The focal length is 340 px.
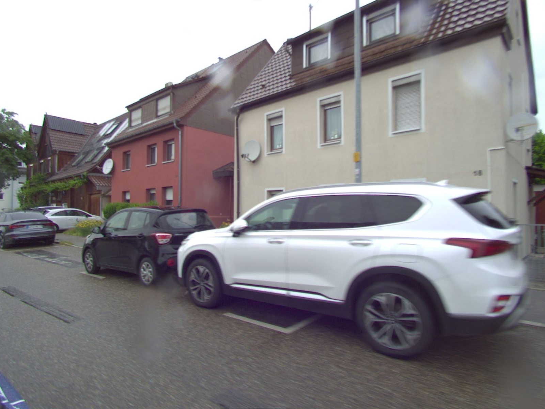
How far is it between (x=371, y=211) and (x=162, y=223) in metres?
3.99

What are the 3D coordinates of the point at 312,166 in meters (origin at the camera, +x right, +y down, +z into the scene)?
(1.30, -1.23, 11.28)

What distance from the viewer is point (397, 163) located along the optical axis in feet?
31.0

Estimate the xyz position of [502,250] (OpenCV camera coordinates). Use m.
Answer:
(1.91, 0.37, 2.91)

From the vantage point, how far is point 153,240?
6022mm

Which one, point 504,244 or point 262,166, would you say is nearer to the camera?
point 504,244

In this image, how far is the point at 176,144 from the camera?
655 inches

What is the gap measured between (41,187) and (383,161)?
103 ft

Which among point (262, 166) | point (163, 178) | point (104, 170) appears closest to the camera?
point (262, 166)

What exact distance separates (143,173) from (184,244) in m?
14.9

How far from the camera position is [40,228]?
42.5ft

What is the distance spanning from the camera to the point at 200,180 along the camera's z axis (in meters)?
17.0

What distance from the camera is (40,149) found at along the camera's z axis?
32.3m

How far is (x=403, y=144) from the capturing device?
9318 millimetres

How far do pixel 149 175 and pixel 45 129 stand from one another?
67.3ft

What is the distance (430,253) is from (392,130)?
7177 mm

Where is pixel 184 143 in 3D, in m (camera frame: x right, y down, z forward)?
(-4.29, -2.88, 16.27)

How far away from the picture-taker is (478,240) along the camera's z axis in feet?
9.79

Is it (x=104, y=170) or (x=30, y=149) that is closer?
(x=104, y=170)

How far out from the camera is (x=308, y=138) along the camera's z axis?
11381 millimetres

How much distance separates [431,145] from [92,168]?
23.2 metres

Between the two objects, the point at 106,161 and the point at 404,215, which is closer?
the point at 404,215

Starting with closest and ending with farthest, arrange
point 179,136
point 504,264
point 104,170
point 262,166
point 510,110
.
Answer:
point 504,264 → point 510,110 → point 262,166 → point 179,136 → point 104,170
